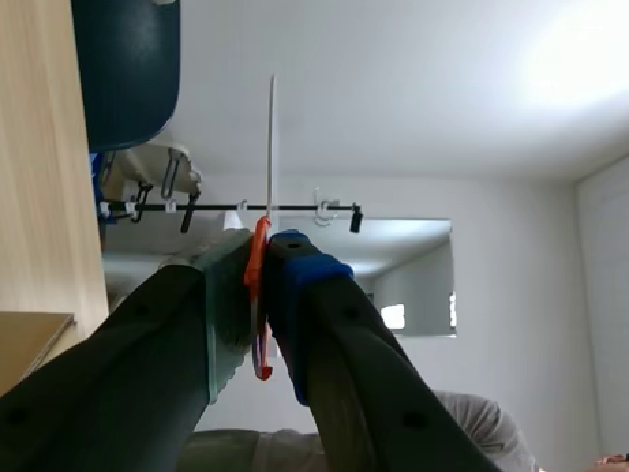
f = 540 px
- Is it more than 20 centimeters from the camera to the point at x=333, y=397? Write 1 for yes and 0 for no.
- 0
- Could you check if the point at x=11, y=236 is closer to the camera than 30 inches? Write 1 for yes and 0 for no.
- 1
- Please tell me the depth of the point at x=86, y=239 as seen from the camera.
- 51.4 centimeters.
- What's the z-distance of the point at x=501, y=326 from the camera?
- 256.5 centimeters.
